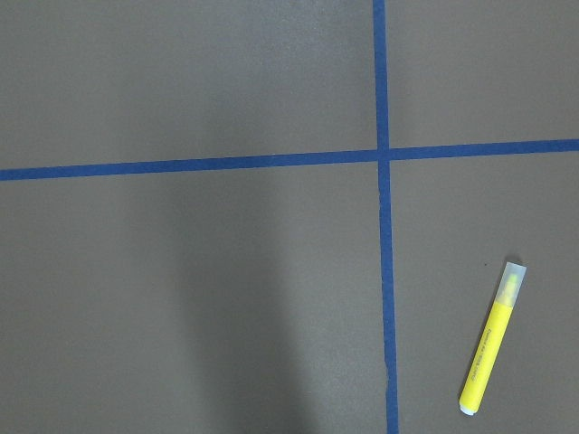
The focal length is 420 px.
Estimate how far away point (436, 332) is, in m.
0.360
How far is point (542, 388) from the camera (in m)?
0.357
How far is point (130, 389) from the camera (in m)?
0.380
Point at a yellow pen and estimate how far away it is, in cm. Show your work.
Pixel: (475, 384)
Edge pixels: (465, 414), (516, 264)
Apparent size = sqrt((516 - 465)^2 + (414 - 264)^2) = 158 px
Actual size ≈ 13.3 cm
Distance from the camera = focal length * actual size / apparent size = 420 * 13.3 / 158 = 35.4 cm
